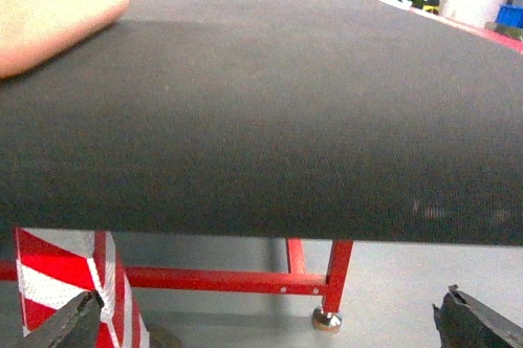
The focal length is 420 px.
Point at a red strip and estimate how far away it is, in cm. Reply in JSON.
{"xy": [40, 256], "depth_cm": 64.1}
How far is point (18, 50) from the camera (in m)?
0.253
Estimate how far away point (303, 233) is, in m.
0.245
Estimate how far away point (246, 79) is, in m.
0.274
